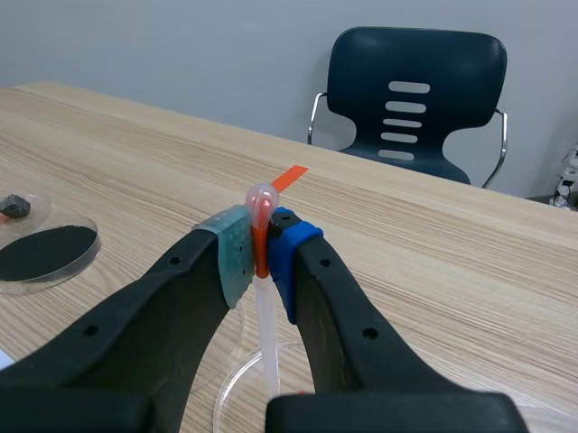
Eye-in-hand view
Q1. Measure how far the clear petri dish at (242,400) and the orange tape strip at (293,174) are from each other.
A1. 27.1 cm

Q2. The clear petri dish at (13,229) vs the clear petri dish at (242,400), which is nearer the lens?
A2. the clear petri dish at (242,400)

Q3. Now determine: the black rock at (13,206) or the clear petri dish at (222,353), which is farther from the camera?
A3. the black rock

